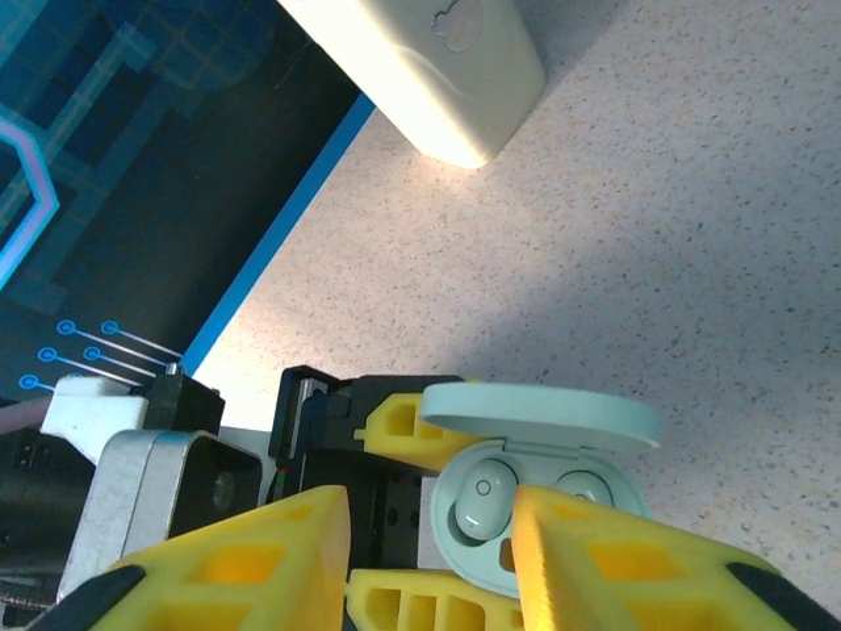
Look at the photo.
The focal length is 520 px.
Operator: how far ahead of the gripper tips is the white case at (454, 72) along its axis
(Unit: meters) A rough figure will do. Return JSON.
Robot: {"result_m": 0.39}
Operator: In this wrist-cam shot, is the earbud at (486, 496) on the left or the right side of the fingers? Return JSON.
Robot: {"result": "right"}
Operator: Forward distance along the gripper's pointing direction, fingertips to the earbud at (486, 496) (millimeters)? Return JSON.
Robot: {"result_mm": 37}
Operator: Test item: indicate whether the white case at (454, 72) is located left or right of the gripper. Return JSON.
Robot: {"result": "right"}
